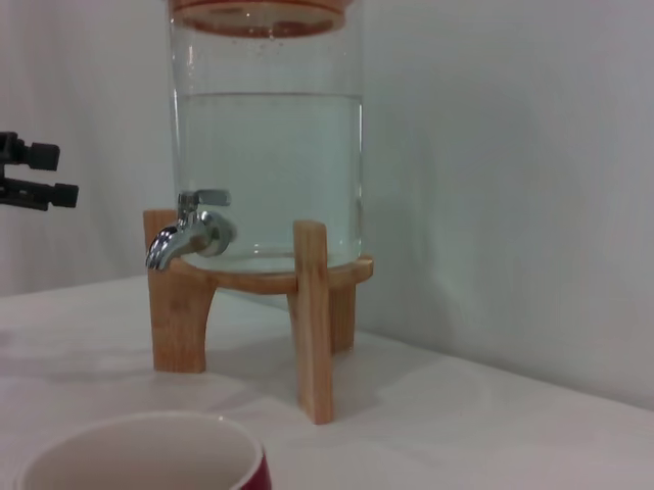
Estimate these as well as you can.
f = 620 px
Q: which one is more distant the spot at pixel (220, 162) or the spot at pixel (433, 221)
1: the spot at pixel (433, 221)
2: the spot at pixel (220, 162)
A: 1: the spot at pixel (433, 221)
Q: How far from the spot at pixel (433, 221) is the spot at pixel (161, 366)?
1: 54 cm
2: 15 cm
3: 29 cm
A: 3: 29 cm
Q: For this image, is the spot at pixel (399, 132) less than 40 cm away from the camera?
1: Yes
2: No
A: 2: No
Q: Which is nearer in depth, the spot at pixel (337, 195) or the spot at pixel (465, 257)?
1: the spot at pixel (465, 257)
2: the spot at pixel (337, 195)
A: 2: the spot at pixel (337, 195)
